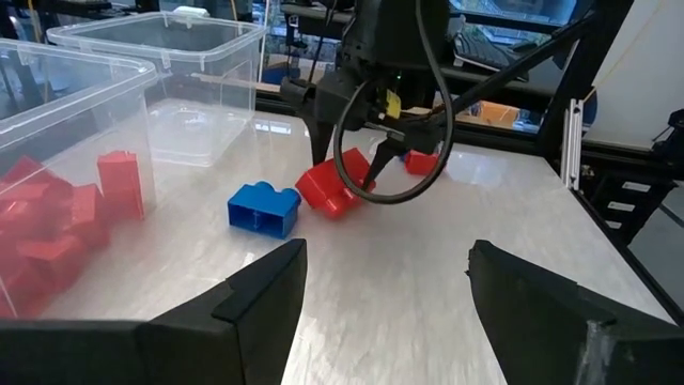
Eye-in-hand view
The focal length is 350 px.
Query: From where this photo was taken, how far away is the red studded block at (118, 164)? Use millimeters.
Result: 306 mm
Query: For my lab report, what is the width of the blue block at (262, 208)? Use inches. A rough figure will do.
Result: 3 in
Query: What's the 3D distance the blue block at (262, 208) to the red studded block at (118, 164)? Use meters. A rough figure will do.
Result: 0.13 m
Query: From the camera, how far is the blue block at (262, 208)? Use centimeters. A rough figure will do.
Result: 35 cm
